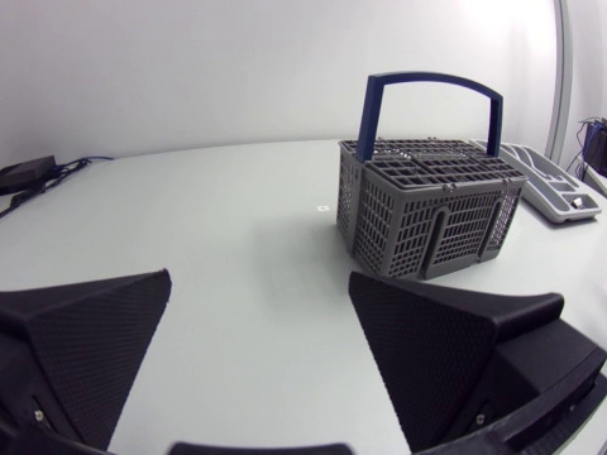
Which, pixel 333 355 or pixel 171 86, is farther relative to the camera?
pixel 171 86

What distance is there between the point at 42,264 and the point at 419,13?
1062mm

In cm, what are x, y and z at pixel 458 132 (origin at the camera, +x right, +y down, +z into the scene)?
(56.5, -32.1, 87.7)

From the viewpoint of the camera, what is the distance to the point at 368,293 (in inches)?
4.18

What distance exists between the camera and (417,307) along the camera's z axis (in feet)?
0.250

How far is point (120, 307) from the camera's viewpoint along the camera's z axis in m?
0.070

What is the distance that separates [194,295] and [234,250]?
3.33 inches

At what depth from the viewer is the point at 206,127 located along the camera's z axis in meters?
0.689

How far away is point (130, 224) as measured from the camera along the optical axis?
0.386 meters

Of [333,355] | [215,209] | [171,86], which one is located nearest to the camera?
[333,355]

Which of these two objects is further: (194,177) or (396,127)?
(396,127)

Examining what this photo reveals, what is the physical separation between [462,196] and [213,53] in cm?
63.9

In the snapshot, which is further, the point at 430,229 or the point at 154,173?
the point at 154,173

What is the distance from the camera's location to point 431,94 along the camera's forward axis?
2.556 feet

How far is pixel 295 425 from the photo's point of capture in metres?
0.175

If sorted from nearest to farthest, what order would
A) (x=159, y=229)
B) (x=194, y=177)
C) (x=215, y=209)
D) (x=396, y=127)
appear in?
(x=159, y=229) → (x=215, y=209) → (x=194, y=177) → (x=396, y=127)

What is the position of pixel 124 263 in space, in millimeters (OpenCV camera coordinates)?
(-224, 50, 311)

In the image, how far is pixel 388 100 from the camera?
0.763m

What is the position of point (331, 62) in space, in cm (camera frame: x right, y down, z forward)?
(8.9, -43.2, 66.9)

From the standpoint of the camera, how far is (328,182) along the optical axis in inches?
20.70

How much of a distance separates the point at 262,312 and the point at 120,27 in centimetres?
73.7

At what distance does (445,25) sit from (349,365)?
95.5cm

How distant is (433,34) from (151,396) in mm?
1019
